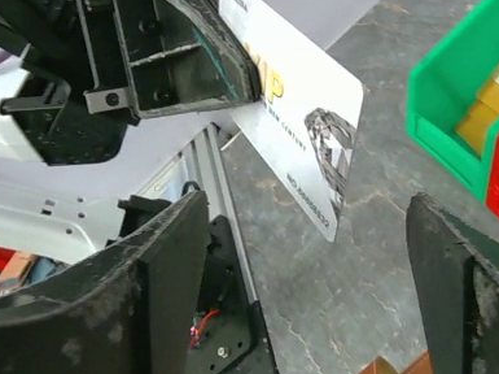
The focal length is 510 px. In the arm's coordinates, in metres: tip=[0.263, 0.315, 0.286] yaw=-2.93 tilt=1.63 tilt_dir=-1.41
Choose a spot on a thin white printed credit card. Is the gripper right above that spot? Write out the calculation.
Thin white printed credit card: at (302, 142)
Going straight down, the gripper lands at: (314, 210)
Error right in the image ~ 0.005 m (measured parallel to the ground, though from here the point appears left of the landing spot)
Error up in the image ~ 0.016 m
Image right, in the arm's axes = (cos(yaw), sin(yaw)) = (cos(-2.93), sin(-2.93)) = (-0.978, -0.210)
Image up, in the arm's axes = (-sin(yaw), cos(yaw)) = (0.210, -0.978)
Move = error right * image right + error up * image up = 0.005 * (-0.978, -0.210) + 0.016 * (0.210, -0.978) = (-0.002, -0.017) m
Goal = tip + move = (0.263, 0.315) + (-0.002, -0.017) = (0.261, 0.298) m
Distance to move = sqrt((-0.002)**2 + (-0.017)**2) = 0.017 m
Lined up (within 0.02 m)? 0.017 < 0.02, so yes
